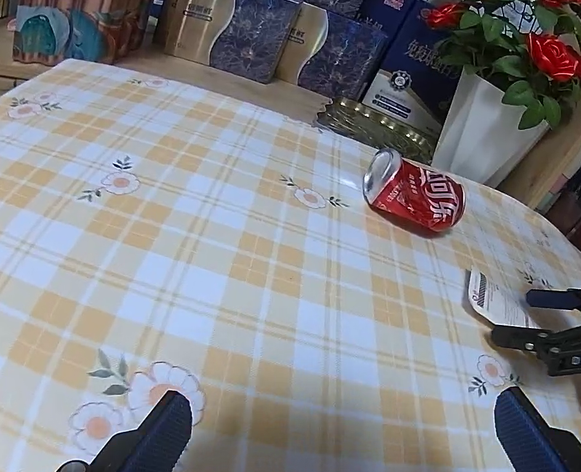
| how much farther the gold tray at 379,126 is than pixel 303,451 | 51.4 cm. |
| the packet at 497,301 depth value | 30.8 cm. |
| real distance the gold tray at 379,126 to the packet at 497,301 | 46.2 cm. |
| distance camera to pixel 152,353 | 18.5 cm. |
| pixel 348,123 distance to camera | 61.9 cm. |
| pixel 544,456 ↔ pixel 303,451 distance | 13.3 cm. |
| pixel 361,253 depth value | 31.3 cm. |
